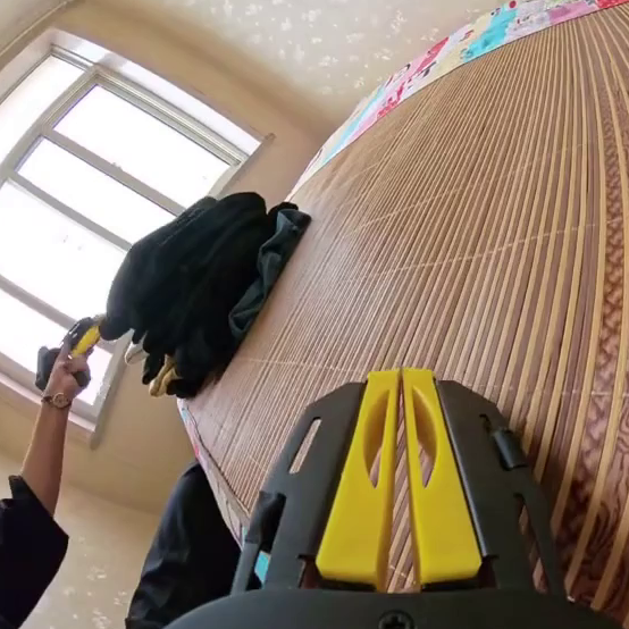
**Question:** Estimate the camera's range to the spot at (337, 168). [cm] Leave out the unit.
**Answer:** 80.6

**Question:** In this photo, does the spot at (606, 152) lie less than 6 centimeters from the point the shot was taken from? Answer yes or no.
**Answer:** No

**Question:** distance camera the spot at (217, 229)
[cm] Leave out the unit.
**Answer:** 67.6

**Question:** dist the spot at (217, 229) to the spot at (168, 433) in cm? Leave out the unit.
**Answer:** 132.5

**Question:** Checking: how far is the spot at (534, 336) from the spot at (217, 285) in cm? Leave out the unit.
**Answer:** 57.5

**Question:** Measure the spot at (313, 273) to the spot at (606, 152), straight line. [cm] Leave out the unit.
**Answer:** 36.3

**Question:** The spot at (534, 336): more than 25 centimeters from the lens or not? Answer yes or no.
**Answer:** No

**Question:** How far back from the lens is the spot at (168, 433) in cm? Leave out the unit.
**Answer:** 157.8

